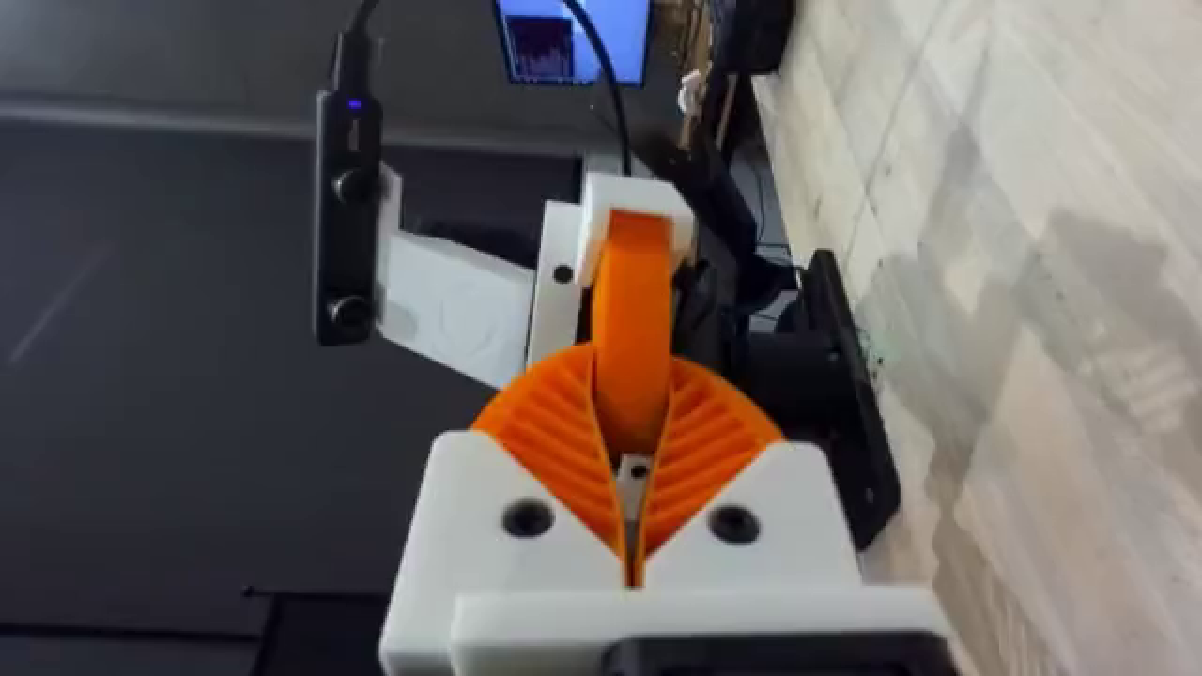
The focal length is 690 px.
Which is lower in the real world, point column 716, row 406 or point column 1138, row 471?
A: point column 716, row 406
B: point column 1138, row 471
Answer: B
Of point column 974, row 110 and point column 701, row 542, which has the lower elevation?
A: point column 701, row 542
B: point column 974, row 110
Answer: B
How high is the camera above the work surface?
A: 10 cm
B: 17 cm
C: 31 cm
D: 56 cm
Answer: B
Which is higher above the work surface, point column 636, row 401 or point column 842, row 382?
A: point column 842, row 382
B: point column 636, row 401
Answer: B
